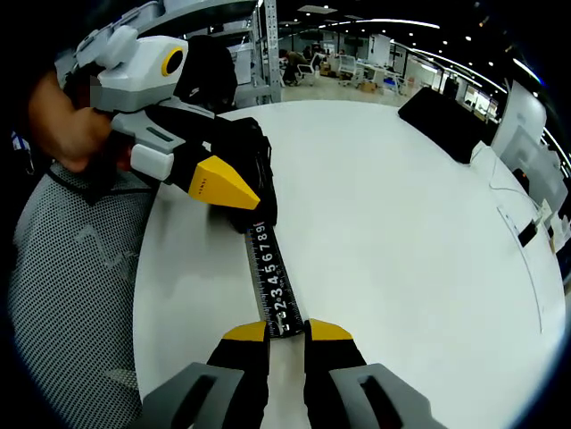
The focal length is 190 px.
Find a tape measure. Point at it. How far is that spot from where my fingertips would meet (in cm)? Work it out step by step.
Where the fingertips would meet: pixel (292, 311), depth: about 12.5 cm
Tape measure: pixel (272, 285), depth: about 12.5 cm
Ahead = object depth - fingertip depth = 12.5 - 12.5 = 0.0 cm
Right of the fingertips: about -1.4 cm
Down from the fingertips: about -2.1 cm
Total distance = sqrt(ahead^2 + right^2 + down^2) = sqrt(0.0^2 + (-1.4)^2 + (-2.1)^2) = 2.5 cm
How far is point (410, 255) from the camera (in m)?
0.14
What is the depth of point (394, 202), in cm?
18.2
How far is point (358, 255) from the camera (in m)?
0.15
